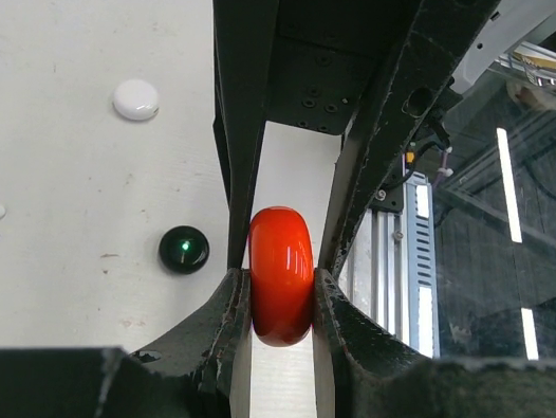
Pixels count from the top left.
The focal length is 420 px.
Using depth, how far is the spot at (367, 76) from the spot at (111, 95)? Approximately 393 millimeters
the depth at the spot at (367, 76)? Approximately 159 millimeters
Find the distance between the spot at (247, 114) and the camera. Approximately 135 millimeters
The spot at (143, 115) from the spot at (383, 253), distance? Approximately 316 millimeters
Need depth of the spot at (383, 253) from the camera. Approximately 491 millimeters
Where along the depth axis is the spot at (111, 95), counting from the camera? Approximately 475 millimeters
